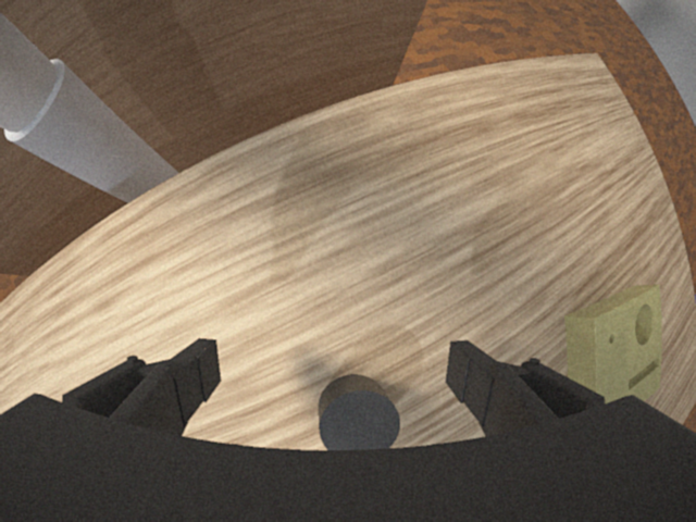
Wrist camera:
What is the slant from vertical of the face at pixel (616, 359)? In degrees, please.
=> 90
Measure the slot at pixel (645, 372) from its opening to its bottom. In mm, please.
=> 7
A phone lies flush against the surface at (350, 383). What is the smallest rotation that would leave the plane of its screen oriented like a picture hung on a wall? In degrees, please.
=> 0
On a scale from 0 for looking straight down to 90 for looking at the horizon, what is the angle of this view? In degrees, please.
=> 8
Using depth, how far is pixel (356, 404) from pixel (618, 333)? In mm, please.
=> 205
